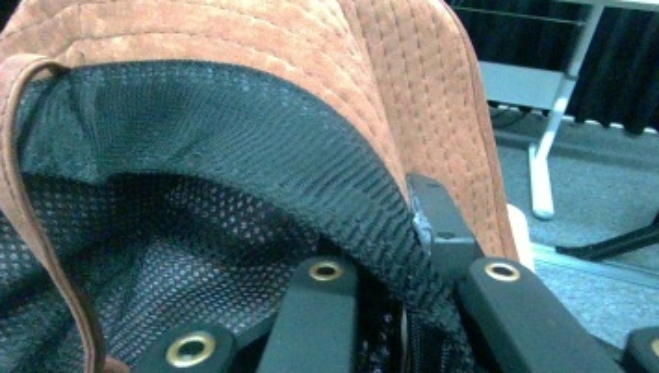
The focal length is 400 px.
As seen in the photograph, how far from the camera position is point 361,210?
0.072 meters

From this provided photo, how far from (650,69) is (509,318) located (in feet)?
7.354

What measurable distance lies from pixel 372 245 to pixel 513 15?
193.8 centimetres

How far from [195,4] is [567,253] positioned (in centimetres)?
138.4

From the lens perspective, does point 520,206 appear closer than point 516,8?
Yes

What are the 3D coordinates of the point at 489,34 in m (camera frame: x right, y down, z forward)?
(0.712, -0.677, 1.760)

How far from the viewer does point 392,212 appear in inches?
2.90

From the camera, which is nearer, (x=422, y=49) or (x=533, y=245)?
(x=422, y=49)

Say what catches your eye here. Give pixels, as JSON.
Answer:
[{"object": "brown brim", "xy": [236, 32]}]

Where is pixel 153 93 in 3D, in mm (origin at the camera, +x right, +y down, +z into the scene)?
(-38, -20, 88)

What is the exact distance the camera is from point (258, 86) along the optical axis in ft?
0.276

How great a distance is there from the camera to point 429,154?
141 millimetres

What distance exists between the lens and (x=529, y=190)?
1.492 meters

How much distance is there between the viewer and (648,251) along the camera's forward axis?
1218 millimetres

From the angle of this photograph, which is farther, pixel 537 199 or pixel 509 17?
pixel 509 17

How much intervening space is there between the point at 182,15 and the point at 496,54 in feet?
6.427

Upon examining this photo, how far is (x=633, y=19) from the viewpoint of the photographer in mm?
1637

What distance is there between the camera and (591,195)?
1469 millimetres
